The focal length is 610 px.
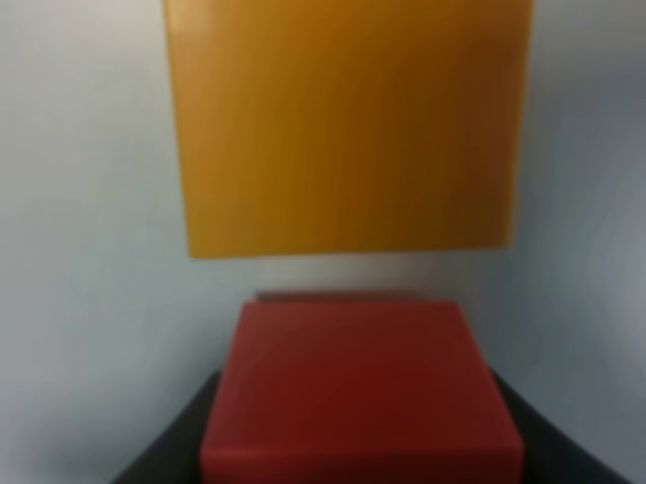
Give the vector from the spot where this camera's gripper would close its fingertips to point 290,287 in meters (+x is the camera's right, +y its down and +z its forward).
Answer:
(-0.010, -0.020, 0.009)

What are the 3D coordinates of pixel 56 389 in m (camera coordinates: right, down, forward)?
(-0.056, 0.031, 0.130)

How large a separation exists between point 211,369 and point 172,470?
0.113 ft

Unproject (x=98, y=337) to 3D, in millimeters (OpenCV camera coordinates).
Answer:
(-47, 19, 127)

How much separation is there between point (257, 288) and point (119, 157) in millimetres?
38

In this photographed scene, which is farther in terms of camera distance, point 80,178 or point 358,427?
point 80,178

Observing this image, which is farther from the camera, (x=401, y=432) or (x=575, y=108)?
(x=575, y=108)

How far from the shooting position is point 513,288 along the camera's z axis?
0.420 feet

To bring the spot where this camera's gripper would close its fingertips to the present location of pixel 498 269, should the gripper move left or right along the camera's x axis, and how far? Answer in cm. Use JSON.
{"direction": "right", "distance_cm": 3.3}

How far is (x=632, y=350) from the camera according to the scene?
134 millimetres

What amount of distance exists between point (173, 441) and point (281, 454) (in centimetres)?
2.6

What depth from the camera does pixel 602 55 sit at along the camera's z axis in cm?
11.4

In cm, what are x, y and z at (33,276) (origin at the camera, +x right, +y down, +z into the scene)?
(-5.7, 0.7, 12.1)

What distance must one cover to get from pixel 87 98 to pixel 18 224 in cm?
2.8

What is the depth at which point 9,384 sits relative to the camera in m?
0.128

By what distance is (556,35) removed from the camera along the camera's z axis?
112mm

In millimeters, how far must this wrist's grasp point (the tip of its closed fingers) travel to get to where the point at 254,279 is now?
29

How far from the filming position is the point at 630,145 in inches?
4.69

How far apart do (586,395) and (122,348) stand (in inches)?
3.51

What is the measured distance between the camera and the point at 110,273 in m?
0.122

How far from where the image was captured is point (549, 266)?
0.416ft

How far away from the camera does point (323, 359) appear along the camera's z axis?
0.353ft

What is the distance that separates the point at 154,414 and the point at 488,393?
5.7 centimetres

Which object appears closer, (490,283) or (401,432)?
(401,432)
